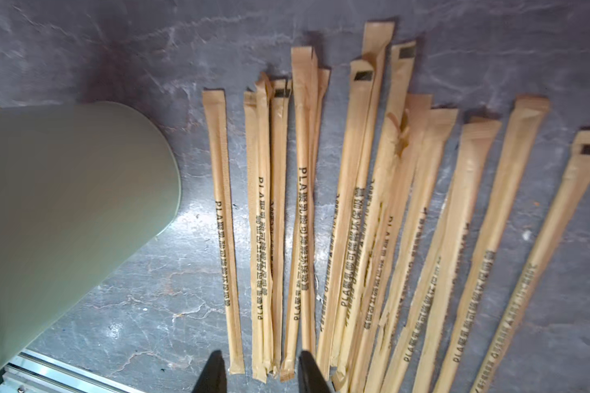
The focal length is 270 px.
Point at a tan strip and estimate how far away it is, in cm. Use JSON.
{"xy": [213, 96], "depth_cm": 18.3}
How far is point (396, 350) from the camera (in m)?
0.224
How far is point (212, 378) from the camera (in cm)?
8.1
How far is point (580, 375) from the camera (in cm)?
19.7
